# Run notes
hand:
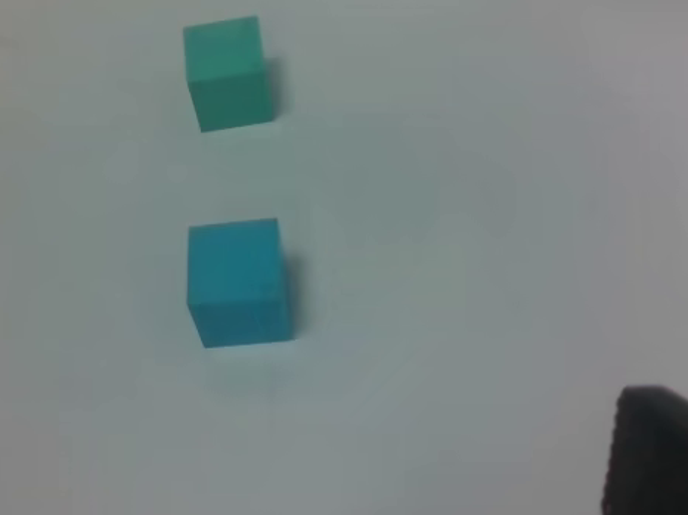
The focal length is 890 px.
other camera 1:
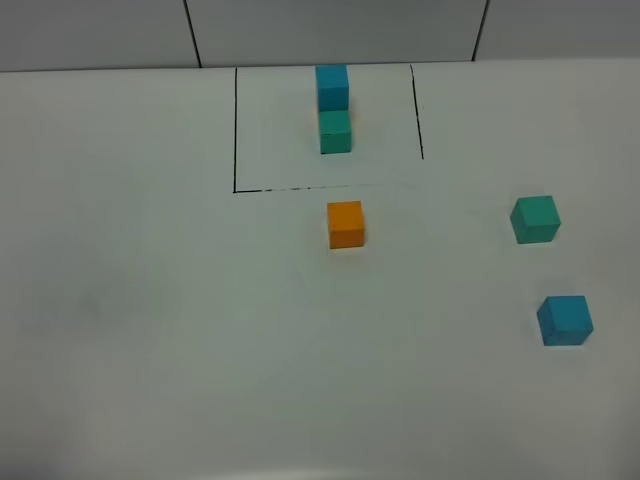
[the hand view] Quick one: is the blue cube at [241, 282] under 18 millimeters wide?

no

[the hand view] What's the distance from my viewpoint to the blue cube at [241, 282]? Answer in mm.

Somewhere near 370 millimeters.

